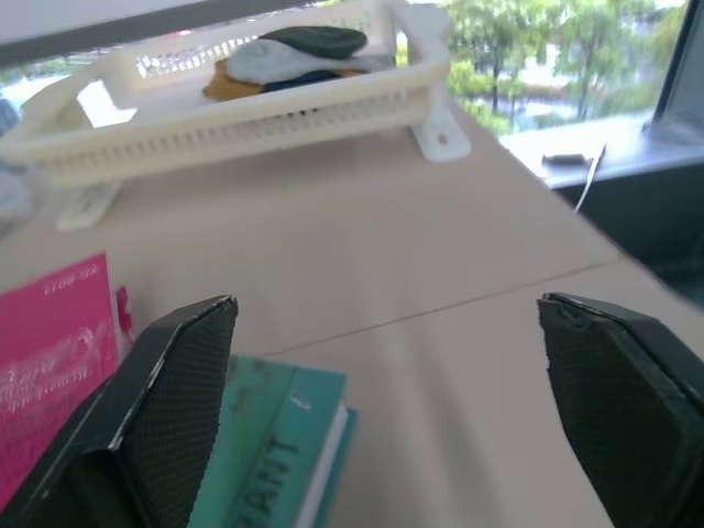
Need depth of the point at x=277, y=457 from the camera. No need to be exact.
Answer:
Around 17 centimeters.
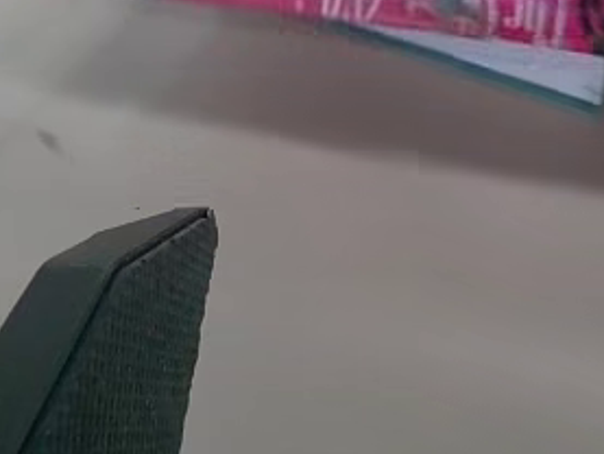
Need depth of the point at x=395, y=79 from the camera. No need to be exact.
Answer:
Around 28 centimeters.
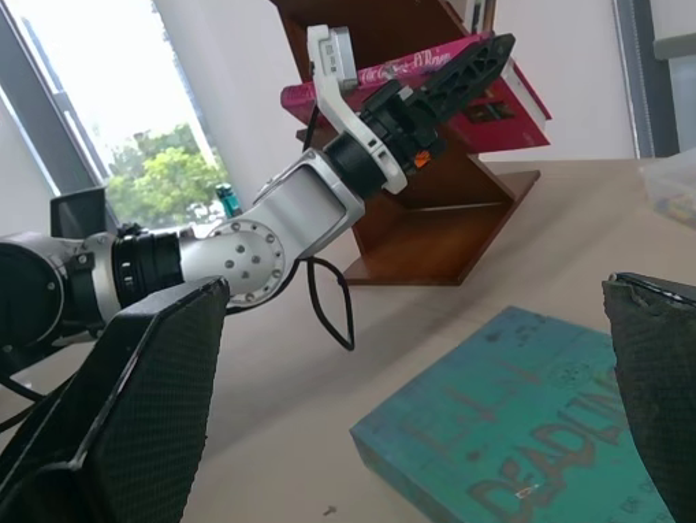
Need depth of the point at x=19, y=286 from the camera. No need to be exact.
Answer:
Around 34 centimeters.
